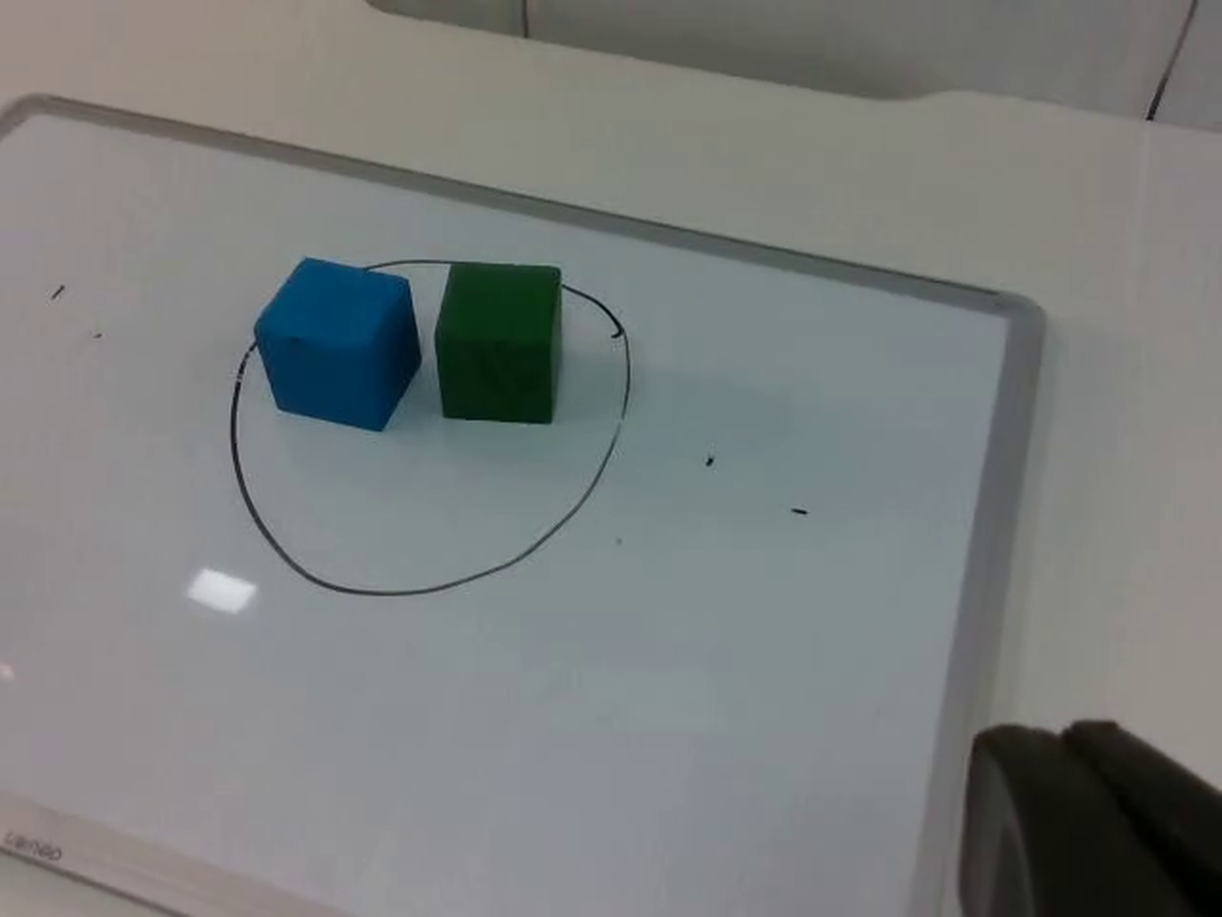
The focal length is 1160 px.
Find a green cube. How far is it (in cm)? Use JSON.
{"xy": [501, 342], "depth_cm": 47.4}
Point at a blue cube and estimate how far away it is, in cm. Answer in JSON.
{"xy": [338, 346], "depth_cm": 47.5}
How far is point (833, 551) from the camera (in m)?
0.47
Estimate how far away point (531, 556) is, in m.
0.47
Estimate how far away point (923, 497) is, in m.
0.49
